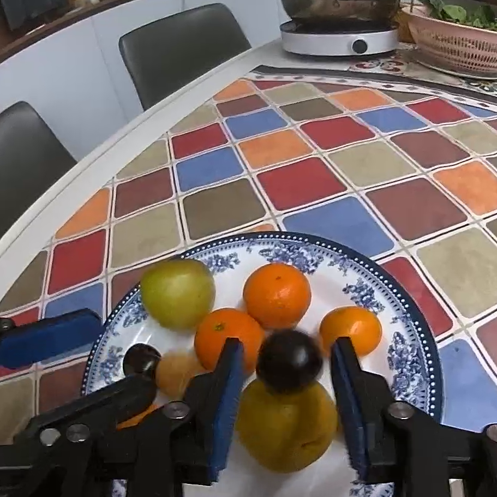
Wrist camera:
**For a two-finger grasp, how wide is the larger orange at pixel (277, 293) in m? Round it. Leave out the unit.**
0.04

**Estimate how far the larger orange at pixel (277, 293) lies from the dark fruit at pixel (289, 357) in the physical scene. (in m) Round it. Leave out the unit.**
0.08

